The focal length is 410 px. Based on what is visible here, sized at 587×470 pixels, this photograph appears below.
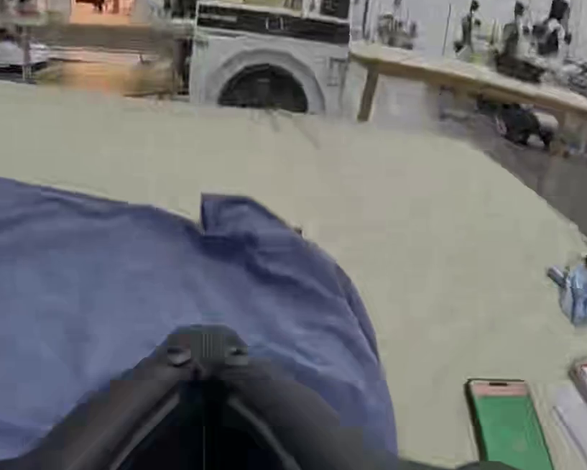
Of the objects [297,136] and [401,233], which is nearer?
[401,233]

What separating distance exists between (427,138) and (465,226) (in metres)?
0.520

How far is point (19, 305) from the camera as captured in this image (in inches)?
13.16

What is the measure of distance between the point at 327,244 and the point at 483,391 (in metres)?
0.283

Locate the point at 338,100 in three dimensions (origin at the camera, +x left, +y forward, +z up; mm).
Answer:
(-185, 1505, 504)

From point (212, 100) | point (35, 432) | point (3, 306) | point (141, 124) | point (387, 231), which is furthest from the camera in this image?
point (212, 100)

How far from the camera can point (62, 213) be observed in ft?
1.534

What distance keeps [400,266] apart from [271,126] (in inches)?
22.47

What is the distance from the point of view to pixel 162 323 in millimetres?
371

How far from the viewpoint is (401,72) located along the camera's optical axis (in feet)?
4.725

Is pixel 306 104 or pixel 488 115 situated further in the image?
pixel 488 115

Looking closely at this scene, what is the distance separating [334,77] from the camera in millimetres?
1451

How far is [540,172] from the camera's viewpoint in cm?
311.9

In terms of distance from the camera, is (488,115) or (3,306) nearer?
(3,306)

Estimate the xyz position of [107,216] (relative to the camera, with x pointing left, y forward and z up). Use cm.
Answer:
(24.0, 49.3, 1.8)

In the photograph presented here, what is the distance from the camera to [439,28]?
6.736m

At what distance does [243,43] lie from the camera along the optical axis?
4.413 feet

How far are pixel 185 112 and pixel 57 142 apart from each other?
392mm

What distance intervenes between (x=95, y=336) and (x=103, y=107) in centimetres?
77.5

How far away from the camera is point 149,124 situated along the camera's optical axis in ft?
2.820

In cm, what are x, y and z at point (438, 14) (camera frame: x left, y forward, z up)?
(-289.8, 663.5, 387.0)

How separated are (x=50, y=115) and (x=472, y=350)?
36.71 inches

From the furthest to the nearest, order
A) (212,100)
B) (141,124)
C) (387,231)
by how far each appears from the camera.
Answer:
(212,100) > (141,124) > (387,231)
